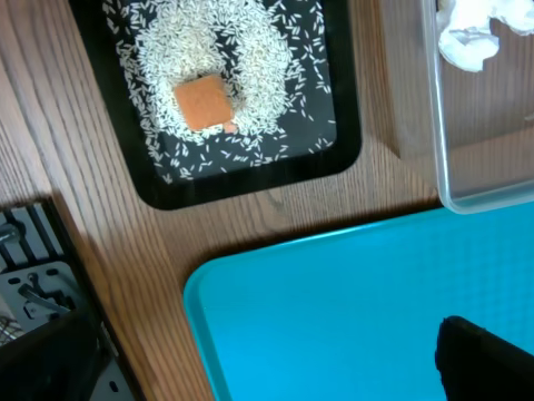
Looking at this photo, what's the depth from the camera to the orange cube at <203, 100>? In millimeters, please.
Approximately 280 mm.
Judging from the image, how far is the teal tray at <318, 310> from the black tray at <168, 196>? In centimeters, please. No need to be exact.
About 20 cm.
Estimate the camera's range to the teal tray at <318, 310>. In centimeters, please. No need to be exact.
Roughly 39 cm.
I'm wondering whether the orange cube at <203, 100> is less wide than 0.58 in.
no
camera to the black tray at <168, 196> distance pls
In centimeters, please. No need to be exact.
I'd estimate 32 cm.
